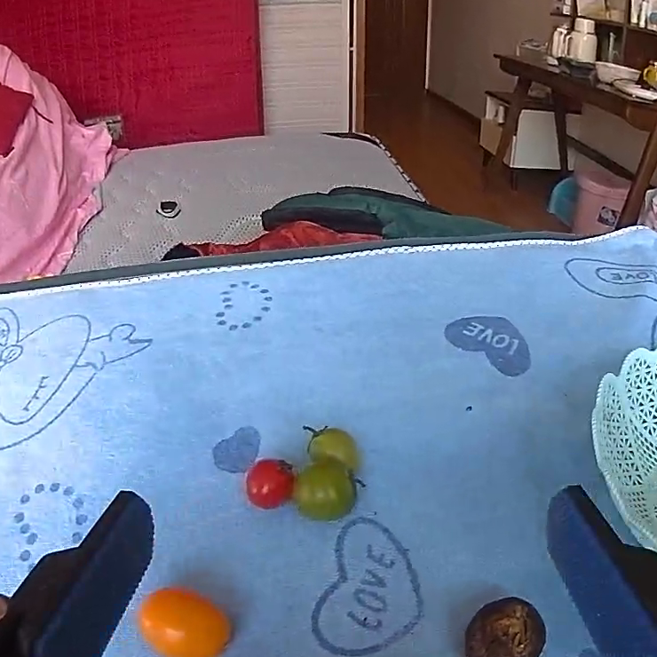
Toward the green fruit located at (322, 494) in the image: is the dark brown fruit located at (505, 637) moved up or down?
Up.
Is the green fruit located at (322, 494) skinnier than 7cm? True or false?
True.
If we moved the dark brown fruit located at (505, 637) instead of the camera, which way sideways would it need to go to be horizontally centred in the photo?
Left.
